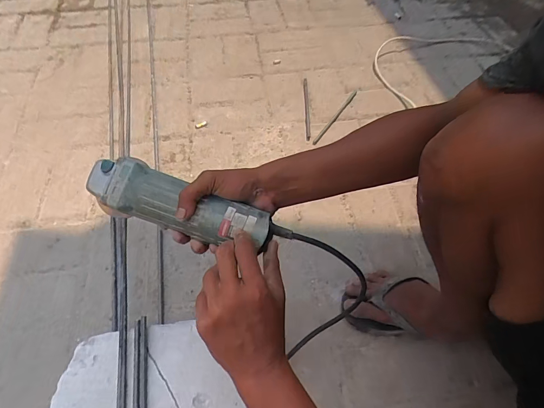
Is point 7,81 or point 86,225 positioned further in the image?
point 7,81

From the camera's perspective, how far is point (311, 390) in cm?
54.0

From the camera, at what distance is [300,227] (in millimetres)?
698

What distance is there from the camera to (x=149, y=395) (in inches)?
18.41

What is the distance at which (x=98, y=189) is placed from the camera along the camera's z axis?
43.0 centimetres

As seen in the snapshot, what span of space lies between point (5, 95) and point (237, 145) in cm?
69.2

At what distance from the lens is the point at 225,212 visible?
38.6 cm

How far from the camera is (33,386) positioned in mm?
539

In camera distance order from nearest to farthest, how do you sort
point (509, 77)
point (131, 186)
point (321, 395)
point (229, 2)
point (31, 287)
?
point (509, 77), point (131, 186), point (321, 395), point (31, 287), point (229, 2)

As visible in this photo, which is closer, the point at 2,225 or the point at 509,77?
the point at 509,77

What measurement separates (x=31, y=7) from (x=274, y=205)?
1.435 m

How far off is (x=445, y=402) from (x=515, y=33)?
128.8 centimetres

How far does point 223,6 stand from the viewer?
128.6cm

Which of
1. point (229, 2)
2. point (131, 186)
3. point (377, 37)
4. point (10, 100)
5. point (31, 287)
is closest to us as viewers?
point (131, 186)

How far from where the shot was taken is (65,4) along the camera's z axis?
1.291 metres

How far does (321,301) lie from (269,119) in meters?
0.488

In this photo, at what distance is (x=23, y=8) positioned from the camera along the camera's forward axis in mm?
1268

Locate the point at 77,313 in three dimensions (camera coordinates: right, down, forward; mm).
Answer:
(-344, 193, 600)

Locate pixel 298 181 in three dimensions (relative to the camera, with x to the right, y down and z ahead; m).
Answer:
(0.033, -0.028, 0.418)

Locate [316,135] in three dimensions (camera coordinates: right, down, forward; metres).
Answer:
(0.112, -0.173, 0.856)

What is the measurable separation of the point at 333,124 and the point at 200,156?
349mm

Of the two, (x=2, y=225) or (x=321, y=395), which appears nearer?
(x=321, y=395)

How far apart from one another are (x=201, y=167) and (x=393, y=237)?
0.453 metres
